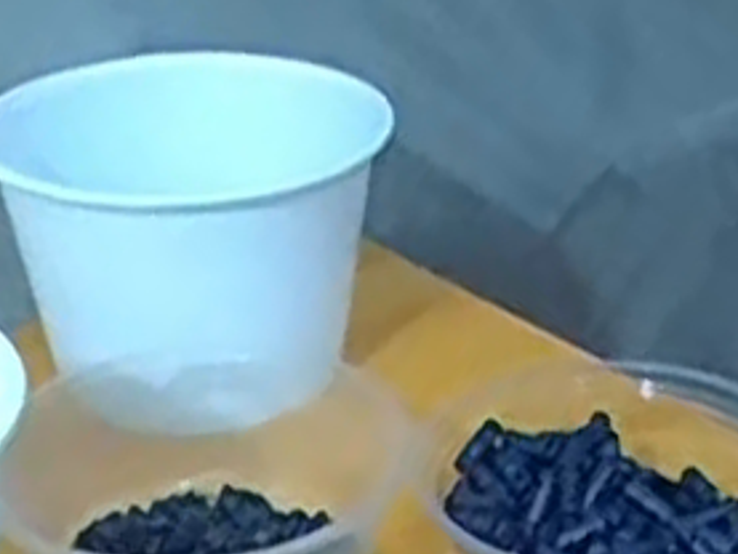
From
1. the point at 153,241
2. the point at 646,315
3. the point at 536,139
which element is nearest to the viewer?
the point at 153,241

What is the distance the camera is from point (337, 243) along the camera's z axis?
2.139 feet

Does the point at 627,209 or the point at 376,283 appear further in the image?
the point at 627,209

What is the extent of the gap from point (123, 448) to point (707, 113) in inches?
15.72

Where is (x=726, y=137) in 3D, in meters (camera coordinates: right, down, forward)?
(0.197, -0.078, 0.919)

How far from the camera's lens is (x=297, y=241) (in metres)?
0.616

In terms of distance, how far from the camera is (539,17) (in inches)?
32.68

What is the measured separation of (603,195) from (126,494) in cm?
35.1

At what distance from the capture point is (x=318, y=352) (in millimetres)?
652

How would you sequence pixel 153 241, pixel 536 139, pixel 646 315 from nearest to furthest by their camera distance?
pixel 153 241, pixel 536 139, pixel 646 315

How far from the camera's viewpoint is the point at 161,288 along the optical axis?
0.622 metres

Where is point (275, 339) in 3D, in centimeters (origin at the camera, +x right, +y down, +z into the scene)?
(-3.4, 2.3, 63.2)

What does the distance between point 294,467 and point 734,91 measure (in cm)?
39.5

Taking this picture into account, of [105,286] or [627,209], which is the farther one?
[627,209]

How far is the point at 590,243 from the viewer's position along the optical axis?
0.912 meters

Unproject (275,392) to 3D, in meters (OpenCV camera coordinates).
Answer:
(-0.035, 0.044, 0.643)

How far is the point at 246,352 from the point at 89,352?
65 millimetres

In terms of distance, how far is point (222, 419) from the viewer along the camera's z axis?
0.649 m

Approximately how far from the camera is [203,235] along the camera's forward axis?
1.989ft

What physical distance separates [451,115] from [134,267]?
0.810 feet

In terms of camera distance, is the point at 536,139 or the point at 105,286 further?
the point at 536,139

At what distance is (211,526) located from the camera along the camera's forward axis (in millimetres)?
594

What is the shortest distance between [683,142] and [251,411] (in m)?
0.358
